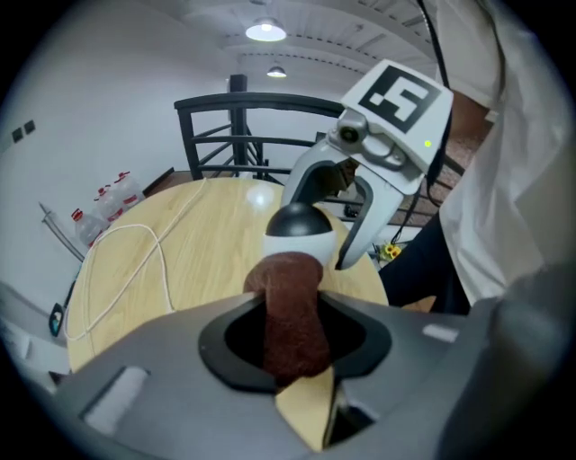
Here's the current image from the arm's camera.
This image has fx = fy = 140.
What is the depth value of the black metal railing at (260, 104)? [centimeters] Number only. 49.0
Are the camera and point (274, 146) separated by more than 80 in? yep
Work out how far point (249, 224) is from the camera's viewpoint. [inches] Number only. 9.7
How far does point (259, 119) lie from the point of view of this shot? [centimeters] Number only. 308.1
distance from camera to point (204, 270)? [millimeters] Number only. 171
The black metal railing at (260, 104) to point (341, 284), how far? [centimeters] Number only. 74.7
